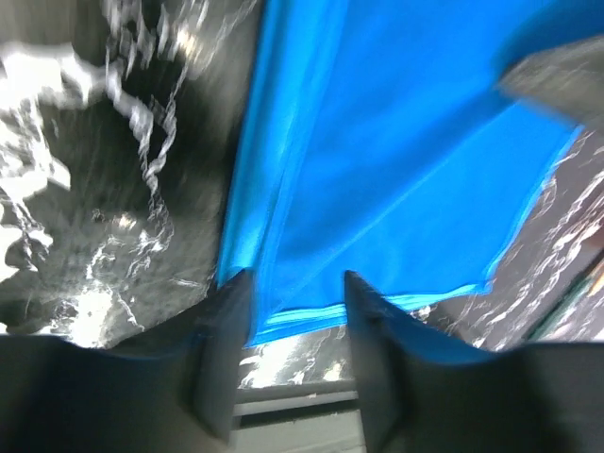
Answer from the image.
Which is closer: the spot at [95, 240], the spot at [565, 57]? Answer in a sentence.
It looks like the spot at [95, 240] is nearer.

Estimate the distance from the camera to the spot at [67, 289]. Answer in a sentence.
The depth is 0.148 meters.

What distance is the spot at [253, 165] from the camera at? Tell me briefly.
Depth: 0.153 meters.

